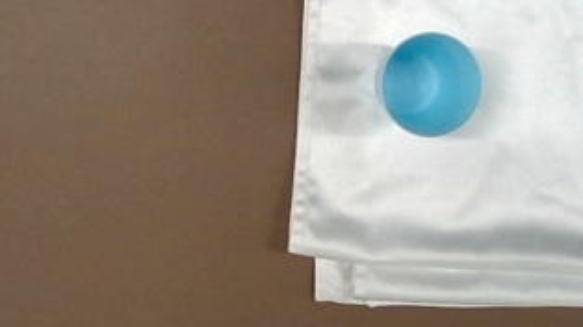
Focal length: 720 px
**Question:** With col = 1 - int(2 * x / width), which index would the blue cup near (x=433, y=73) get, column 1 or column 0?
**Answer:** Column 0.

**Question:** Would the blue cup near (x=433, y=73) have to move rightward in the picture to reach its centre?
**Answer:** No.

